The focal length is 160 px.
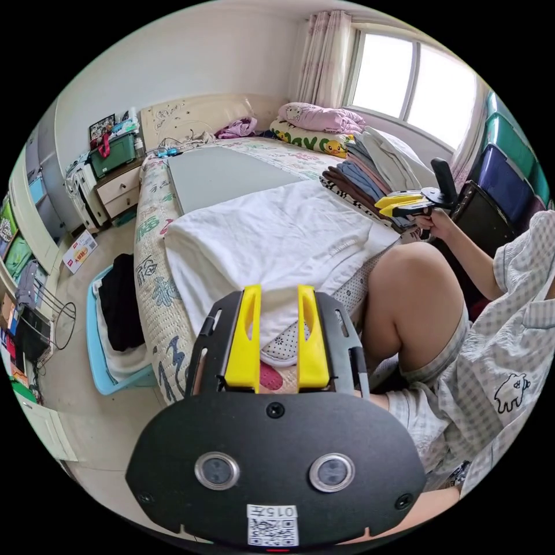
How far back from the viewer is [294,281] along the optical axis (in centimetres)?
28.8

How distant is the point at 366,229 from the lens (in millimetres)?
386

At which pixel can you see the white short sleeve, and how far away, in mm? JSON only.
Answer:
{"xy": [272, 237], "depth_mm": 364}

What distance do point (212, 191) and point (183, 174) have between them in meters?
0.369

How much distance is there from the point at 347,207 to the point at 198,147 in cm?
171.4

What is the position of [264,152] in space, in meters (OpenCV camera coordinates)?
(-0.118, -0.959, 0.972)

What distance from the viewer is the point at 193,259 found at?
0.322m

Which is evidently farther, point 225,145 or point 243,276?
point 225,145

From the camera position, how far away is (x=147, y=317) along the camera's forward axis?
0.254m

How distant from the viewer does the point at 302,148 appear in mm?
1241

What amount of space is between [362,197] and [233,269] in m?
0.606

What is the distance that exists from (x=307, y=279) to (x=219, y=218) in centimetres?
29.1

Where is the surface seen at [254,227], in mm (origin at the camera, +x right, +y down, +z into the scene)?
(-63, -135, 382)

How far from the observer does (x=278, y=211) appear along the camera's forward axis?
429 millimetres

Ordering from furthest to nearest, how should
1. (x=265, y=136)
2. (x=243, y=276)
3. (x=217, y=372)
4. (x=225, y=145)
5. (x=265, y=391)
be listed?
1. (x=265, y=136)
2. (x=225, y=145)
3. (x=243, y=276)
4. (x=265, y=391)
5. (x=217, y=372)

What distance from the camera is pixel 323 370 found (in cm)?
6.4

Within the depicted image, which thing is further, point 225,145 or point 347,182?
point 225,145

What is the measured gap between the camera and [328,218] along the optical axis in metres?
0.426

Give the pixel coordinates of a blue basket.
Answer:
(110, 347)

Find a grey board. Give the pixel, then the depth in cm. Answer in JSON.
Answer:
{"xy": [219, 173], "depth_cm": 63.1}
